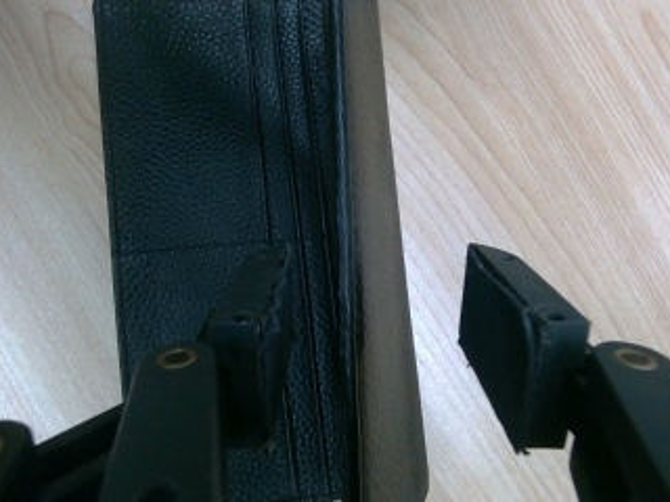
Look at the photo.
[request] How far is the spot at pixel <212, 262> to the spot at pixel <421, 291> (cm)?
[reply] 8.1 cm.
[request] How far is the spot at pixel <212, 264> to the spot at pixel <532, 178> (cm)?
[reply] 13.5 cm.
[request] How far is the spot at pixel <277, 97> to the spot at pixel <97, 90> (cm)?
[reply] 6.9 cm.
